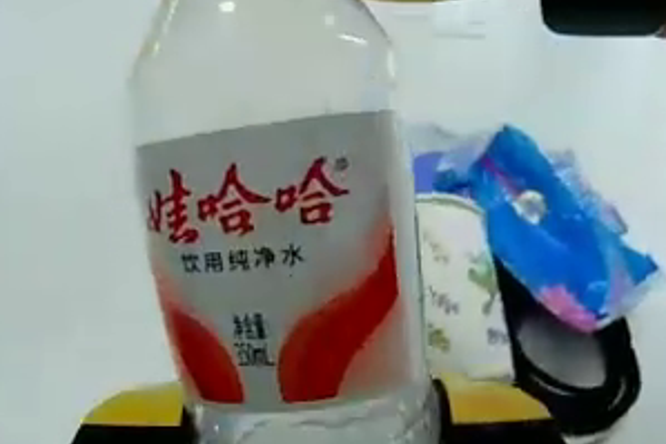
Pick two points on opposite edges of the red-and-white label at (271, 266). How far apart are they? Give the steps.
Actual span ≈ 4.4 cm
Edge pixels: (157, 283), (395, 249)
Span in the image = √((395 − 157)² + (283 − 249)²) = 240 px
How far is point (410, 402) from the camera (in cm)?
8.3
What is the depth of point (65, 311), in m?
0.22
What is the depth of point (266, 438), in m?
0.08
